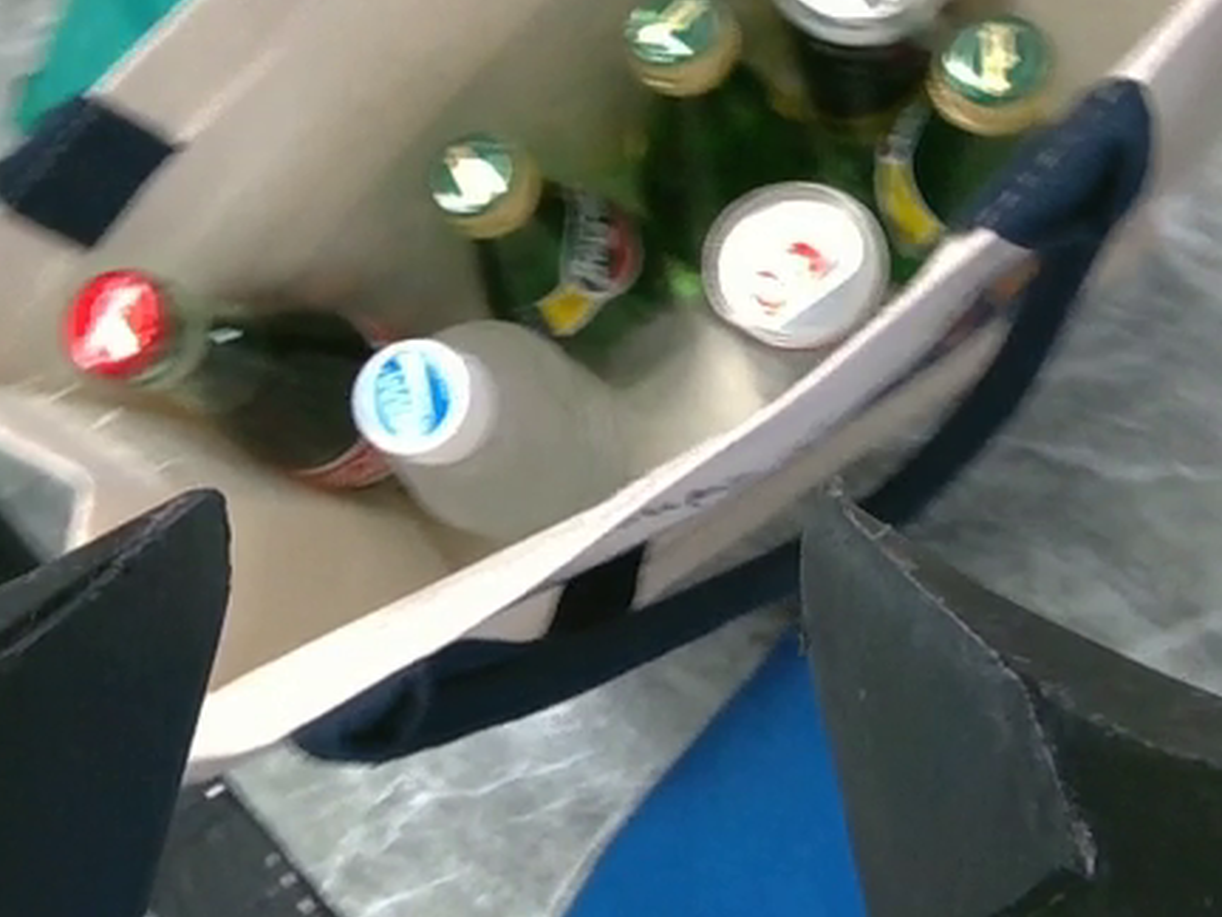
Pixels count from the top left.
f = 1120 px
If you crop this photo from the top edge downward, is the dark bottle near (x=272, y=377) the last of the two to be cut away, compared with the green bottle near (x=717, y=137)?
yes
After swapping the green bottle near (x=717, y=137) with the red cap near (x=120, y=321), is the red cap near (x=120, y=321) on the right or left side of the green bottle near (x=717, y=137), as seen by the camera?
right
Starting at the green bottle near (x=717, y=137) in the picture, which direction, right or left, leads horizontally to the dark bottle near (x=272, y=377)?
left
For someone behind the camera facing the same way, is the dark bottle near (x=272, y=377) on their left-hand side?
yes
